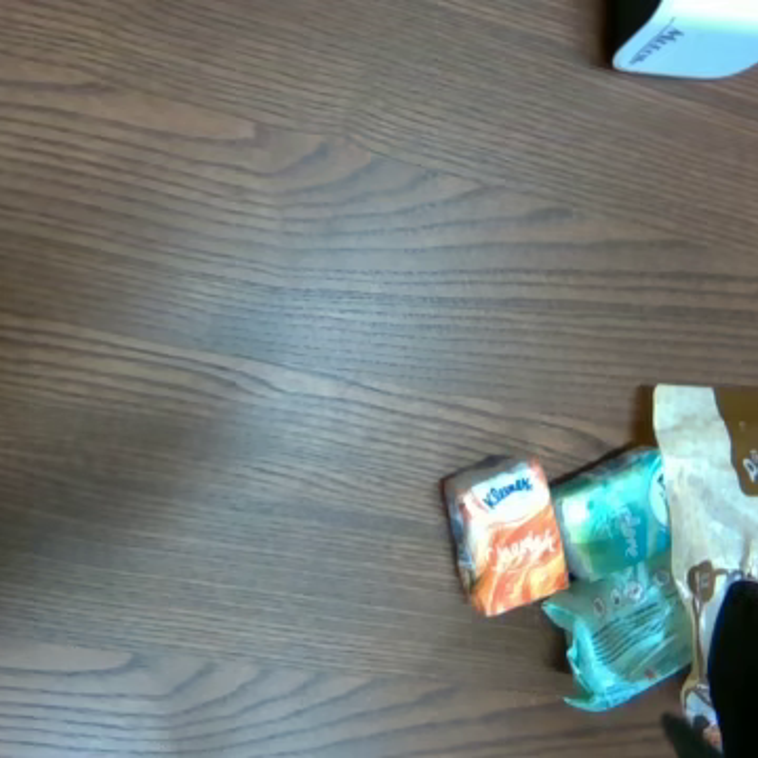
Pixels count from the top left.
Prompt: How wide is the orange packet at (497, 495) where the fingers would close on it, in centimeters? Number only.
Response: 5.5

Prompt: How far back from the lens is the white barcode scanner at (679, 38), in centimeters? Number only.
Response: 36.6

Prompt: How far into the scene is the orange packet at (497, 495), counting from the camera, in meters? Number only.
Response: 0.362

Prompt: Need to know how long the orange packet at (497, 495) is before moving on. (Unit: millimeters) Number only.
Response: 78

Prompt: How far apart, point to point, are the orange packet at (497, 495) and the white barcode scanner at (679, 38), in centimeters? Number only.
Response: 26.6

